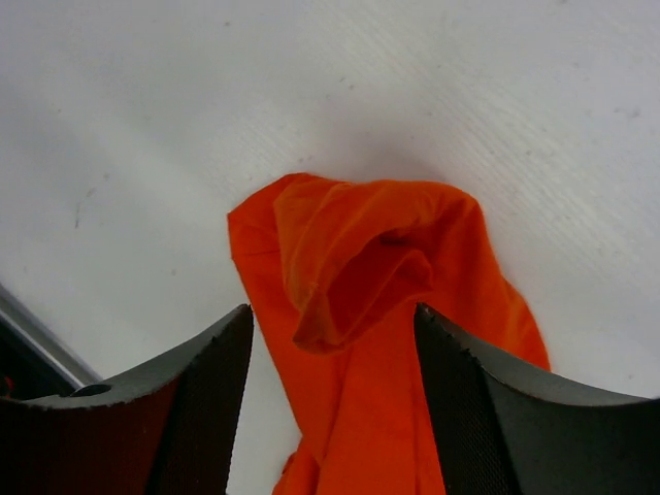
The distance from the camera to point (334,85) is 26.0 cm.
From the look of it, the shirt at (355,270) is 22.3 cm from the camera.
From the lens, point (135,457) is about 6.3 cm away.
The camera's distance to point (517,302) comes out to 26.1 cm.
The picture puts point (236,76) at a depth of 27.4 cm.
The estimated depth of point (630,256) from the camera is 24.5 cm.
Comparing point (41,193) and point (583,189), the more distant object is point (41,193).
The Euclidean distance from point (517,302) to the shirt at (355,270) measures 11.5 cm.
